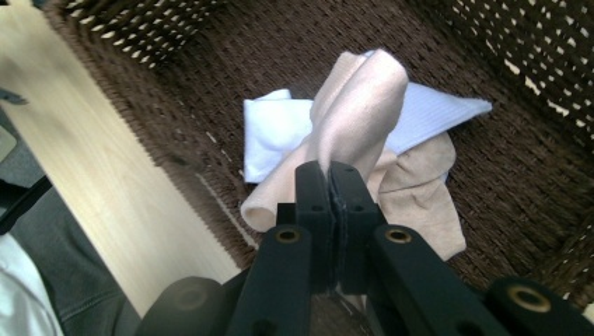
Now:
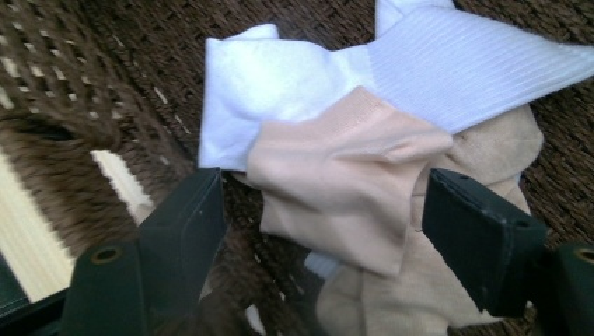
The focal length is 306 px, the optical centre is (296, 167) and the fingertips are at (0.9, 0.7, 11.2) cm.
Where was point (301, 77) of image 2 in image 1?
[306, 122]
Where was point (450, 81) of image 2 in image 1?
[397, 122]
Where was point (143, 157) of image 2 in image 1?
[215, 176]
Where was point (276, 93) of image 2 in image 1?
[292, 133]
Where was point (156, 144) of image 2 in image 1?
[220, 168]
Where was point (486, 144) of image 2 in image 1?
[421, 158]
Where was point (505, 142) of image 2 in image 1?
[431, 156]
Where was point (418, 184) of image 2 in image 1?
[383, 185]
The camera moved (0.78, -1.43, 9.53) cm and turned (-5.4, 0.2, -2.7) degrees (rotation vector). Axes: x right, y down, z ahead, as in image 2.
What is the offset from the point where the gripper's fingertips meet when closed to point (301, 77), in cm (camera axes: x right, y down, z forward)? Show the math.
Match in image 1: (306, 122)
Lens distortion: small
Corrected for the turn = (306, 122) rotated by (5.4, -0.2, 2.7) degrees = (308, 93)
Shift in y = 93 − 77 = 16 px
Pixels from centre = 93 − 167 = -74 px
Depth = (focal length × move down − pixels from centre × move ahead) ÷ shift = (306 × (-1.43) − (-74) × 9.53) ÷ 16 = (-437.58 − (-705.22)) ÷ 16 = 267.64 ÷ 16 = 16.7 cm
Right of the camera = (x − centre x) × depth ÷ focal length = (301 − 296) × 16.7 ÷ 306 = 0.3 cm
Down from the camera = (y − centre y) × depth ÷ focal length = (77 − 167) × 16.7 ÷ 306 = -4.9 cm
From the fingertips = (right, down, depth) − fingertips = (0.3, -4.9, 16.7) − (0.9, 0.7, 11.2) = (-0.6, -5.6, 5.5) cm
Would closing now pinch that exact spot? no
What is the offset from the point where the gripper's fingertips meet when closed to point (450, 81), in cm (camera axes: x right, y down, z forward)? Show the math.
Match in image 1: (397, 122)
Lens distortion: small
Corrected for the turn = (397, 122) rotated by (5.4, -0.2, 2.7) degrees = (400, 97)
Shift in x = 400 − 450 = -50 px
Pixels from centre = 400 − 296 = 104 px
Depth = (focal length × move right − pixels from centre × move ahead) ÷ shift = (306 × 0.78 − 104 × 9.53) ÷ (-50) = (238.68 − 991.12) ÷ (-50) = -752.44 ÷ (-50) = 15.0 cm
Right of the camera = (x − centre x) × depth ÷ focal length = (450 − 296) × 15.0 ÷ 306 = 7.5 cm
Down from the camera = (y − centre y) × depth ÷ focal length = (81 − 167) × 15.0 ÷ 306 = -4.2 cm
From the fingertips = (right, down, depth) − fingertips = (7.5, -4.2, 15.0) − (0.9, 0.7, 11.2) = (6.6, -4.9, 3.8) cm
Would closing now pinch that exact spot? no
